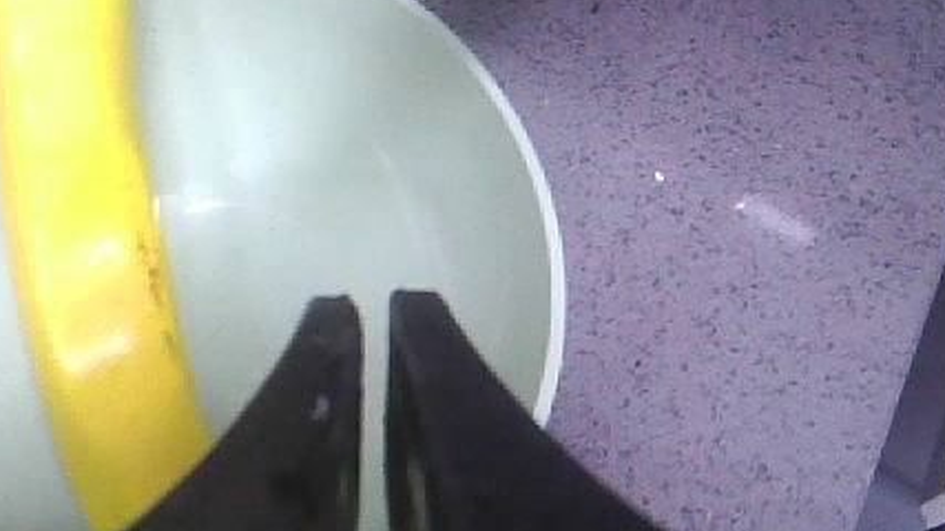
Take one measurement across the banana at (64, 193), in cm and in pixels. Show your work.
Real size ≈ 3.6 cm
Opposite edges: (0, 205), (148, 178)
Size in pixels = √((148 − 0)² + (205 − 178)²) = 150 px
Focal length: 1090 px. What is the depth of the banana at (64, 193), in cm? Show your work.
Distance from the camera = focal length × real size ÷ size in pixels = 1090 × 3.6 ÷ 150 = 26.2 cm
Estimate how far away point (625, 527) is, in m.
0.069
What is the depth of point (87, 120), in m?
0.274
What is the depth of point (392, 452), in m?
0.113
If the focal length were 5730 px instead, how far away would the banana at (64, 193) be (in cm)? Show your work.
Distance from the camera = focal length × real size ÷ size in pixels = 5730 × 3.6 ÷ 150 = 137.5 cm
